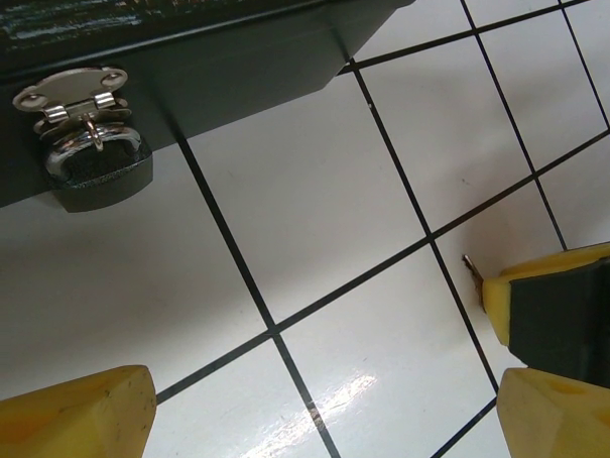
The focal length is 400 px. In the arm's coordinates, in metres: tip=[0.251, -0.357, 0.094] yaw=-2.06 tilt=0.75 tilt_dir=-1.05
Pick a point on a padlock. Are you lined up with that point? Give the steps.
Padlock: at (95, 158)
Where the gripper would land if lowered vertically: (236, 350)
Error right in the picture ≈ -0.055 m
Error up in the picture ≈ 0.063 m
Picture right, in the arm's axes = (cos(yaw), sin(yaw)) = (cos(-2.06), sin(-2.06)) = (-0.470, -0.883)
Picture up, in the arm's axes = (-sin(yaw), cos(yaw)) = (0.883, -0.470)
Move = error right × picture right + error up × picture up = -0.055 × (-0.470, -0.883) + 0.063 × (0.883, -0.470) = (0.081, 0.019) m
Target = tip + move = (0.251, -0.357) + (0.081, 0.019) = (0.332, -0.338) m
Distance to move = √(0.081² + 0.019²) = 0.083 m
Lined up (within 0.02 m)? 0.083 ≥ 0.02, so no
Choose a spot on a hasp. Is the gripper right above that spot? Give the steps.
Hasp: at (71, 93)
Where the gripper would land if lowered vertically: (236, 350)
Error right in the picture ≈ -0.058 m
Error up in the picture ≈ 0.064 m
Picture right, in the arm's axes = (cos(yaw), sin(yaw)) = (cos(-2.06), sin(-2.06)) = (-0.470, -0.883)
Picture up, in the arm's axes = (-sin(yaw), cos(yaw)) = (0.883, -0.470)
Move = error right × picture right + error up × picture up = -0.058 × (-0.470, -0.883) + 0.064 × (0.883, -0.470) = (0.084, 0.021) m
Target = tip + move = (0.251, -0.357) + (0.084, 0.021) = (0.335, -0.336) m
Distance to move = √(0.084² + 0.021²) = 0.087 m
Lined up (within 0.02 m)? 0.087 ≥ 0.02, so no
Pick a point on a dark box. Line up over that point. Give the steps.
Dark box: at (252, 56)
Where the gripper would land if lowered vertically: (236, 350)
Error right in the picture ≈ -0.014 m (measured in the arm's xy plane; from this camera angle, the point appears right of the landing spot)
Error up in the picture ≈ 0.093 m
Picture right, in the arm's axes = (cos(yaw), sin(yaw)) = (cos(-2.06), sin(-2.06)) = (-0.470, -0.883)
Picture up, in the arm's axes = (-sin(yaw), cos(yaw)) = (0.883, -0.470)
Move = error right × picture right + error up × picture up = -0.014 × (-0.470, -0.883) + 0.093 × (0.883, -0.470) = (0.089, -0.031) m
Target = tip + move = (0.251, -0.357) + (0.089, -0.031) = (0.340, -0.388) m
Distance to move = √(0.089² + (-0.031)²) = 0.094 m
Lined up to begin with (within 0.02 m)? 0.094 ≥ 0.02, so no
